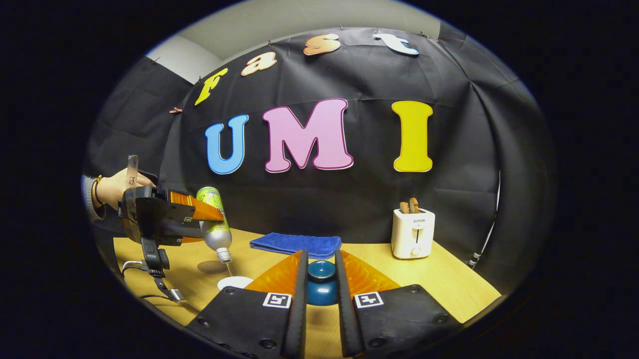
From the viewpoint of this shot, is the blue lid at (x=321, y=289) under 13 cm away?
yes
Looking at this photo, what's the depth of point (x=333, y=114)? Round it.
From the viewpoint of this photo, point (x=333, y=114) is 62 cm away.
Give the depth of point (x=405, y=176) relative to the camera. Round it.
Point (x=405, y=176) appears at a camera distance of 56 cm.
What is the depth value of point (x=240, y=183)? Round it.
The camera is separated from point (x=240, y=183) by 80 cm.
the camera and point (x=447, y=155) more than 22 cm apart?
yes
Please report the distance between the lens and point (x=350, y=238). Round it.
The depth of point (x=350, y=238) is 68 cm.
